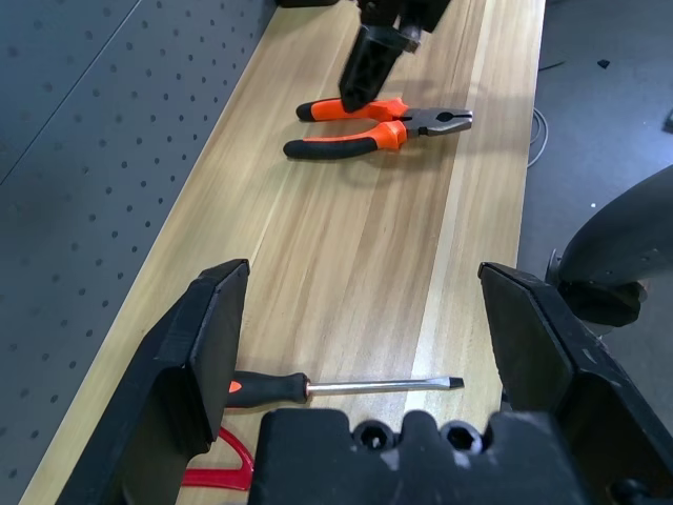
Q: What is the distance between the camera and the point at (393, 154)?
A: About 34.3 centimetres.
Q: Of the point at (278, 105) and the slim screwdriver located at (347, 387), which sits deeper in the scene?
A: The point at (278, 105).
Q: what is distance between the slim screwdriver located at (347, 387) and the point at (393, 154)
A: About 19.0 centimetres.
Q: If you measured straight from the point at (278, 105) to the point at (524, 92) with a ruler, what would you get?
A: About 22.2 centimetres.
